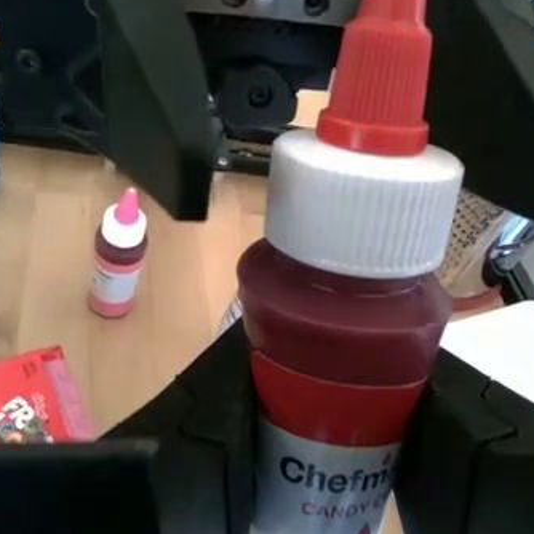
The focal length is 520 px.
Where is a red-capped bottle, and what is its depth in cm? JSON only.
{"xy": [346, 306], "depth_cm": 7.0}
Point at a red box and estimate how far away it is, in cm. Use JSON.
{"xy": [29, 410], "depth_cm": 21.3}
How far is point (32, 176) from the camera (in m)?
0.459
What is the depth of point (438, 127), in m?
0.104
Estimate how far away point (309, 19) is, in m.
0.125
